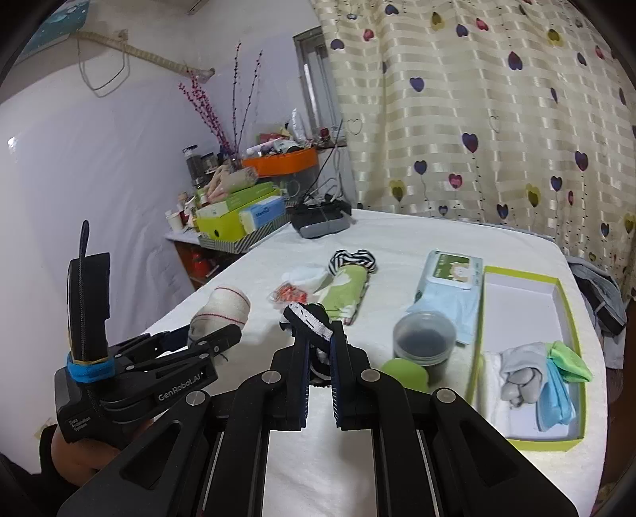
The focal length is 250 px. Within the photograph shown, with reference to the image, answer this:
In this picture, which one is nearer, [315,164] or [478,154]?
[478,154]

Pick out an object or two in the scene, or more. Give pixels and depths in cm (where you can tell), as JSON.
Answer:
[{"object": "black-and-white striped sock", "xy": [307, 318], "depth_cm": 11.7}, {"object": "dark jar", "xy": [423, 338], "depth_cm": 22.6}, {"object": "green box", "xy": [530, 318]}, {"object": "white sock", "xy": [306, 276], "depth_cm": 40.1}, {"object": "grey sock", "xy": [521, 374]}, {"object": "small red-and-clear packet", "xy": [288, 294]}]

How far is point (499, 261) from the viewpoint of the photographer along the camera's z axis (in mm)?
383

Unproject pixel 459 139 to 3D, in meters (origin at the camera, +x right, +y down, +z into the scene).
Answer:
(0.446, -0.395, 0.592)

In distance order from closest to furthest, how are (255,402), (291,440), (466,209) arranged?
(255,402) → (291,440) → (466,209)

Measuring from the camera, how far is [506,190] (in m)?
0.54

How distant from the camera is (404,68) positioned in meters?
0.52

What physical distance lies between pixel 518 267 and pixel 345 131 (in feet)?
1.96

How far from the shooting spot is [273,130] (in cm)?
88.7

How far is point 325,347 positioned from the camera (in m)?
0.11

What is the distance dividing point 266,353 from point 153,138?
116.6 cm

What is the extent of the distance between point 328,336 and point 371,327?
0.775ft

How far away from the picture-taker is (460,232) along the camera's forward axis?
0.50 meters

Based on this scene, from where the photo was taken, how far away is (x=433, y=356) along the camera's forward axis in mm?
202

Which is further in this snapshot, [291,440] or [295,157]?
[295,157]

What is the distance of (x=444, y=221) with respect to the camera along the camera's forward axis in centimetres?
56.2

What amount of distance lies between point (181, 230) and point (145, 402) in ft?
3.65

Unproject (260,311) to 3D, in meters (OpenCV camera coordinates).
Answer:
(-0.094, 0.076, 0.403)
